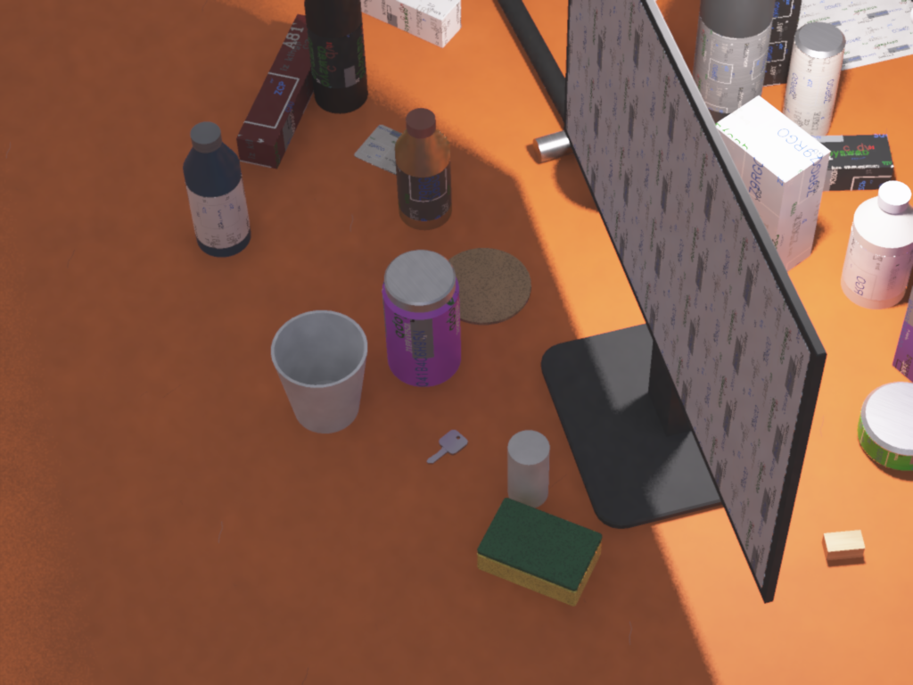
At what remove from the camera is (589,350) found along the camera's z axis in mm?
1947

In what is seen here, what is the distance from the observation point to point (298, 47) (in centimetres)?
217.1

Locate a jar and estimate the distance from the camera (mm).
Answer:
(422,317), 1842 mm

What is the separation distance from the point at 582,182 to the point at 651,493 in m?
0.403

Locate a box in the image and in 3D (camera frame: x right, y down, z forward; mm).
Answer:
(279,102), at (-191, -260, 2122)

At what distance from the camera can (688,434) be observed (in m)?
1.884

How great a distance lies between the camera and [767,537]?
5.201 feet

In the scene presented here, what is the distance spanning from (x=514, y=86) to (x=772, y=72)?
284 mm

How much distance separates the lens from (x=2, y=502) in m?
1.865

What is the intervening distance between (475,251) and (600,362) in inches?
7.62

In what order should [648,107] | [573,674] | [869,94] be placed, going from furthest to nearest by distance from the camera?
1. [869,94]
2. [573,674]
3. [648,107]

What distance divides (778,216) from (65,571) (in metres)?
0.762

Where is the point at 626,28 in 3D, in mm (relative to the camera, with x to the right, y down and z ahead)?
(143, -264, 1651)

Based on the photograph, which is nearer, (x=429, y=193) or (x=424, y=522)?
(x=424, y=522)

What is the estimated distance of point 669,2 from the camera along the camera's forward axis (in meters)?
2.256

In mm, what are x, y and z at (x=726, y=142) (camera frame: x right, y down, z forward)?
(264, -196, 1921)

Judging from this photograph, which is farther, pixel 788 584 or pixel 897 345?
pixel 897 345

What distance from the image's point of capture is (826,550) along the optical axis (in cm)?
180.4

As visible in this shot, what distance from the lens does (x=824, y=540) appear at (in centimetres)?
180.8
